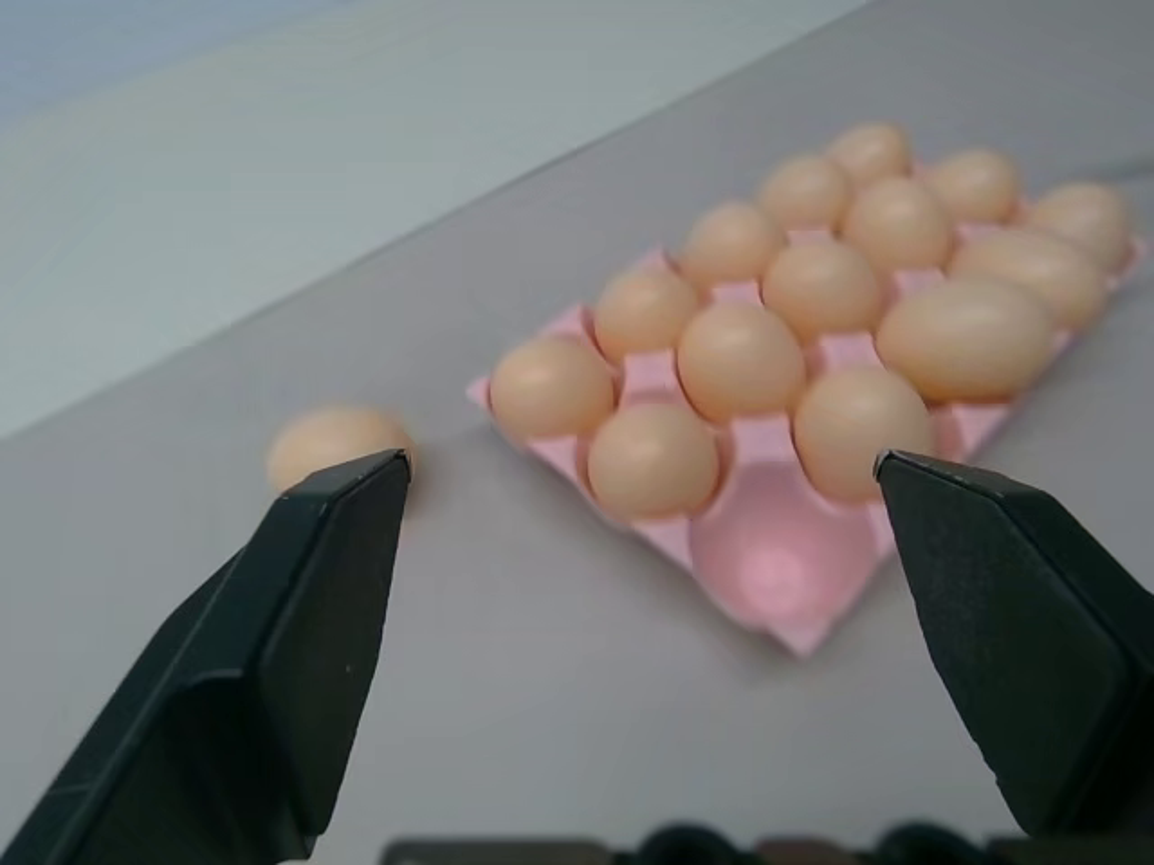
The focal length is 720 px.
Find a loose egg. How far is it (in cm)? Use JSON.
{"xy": [334, 446], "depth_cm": 21.8}
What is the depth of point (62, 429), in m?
0.284
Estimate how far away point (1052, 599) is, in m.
0.068
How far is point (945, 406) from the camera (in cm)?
21.3
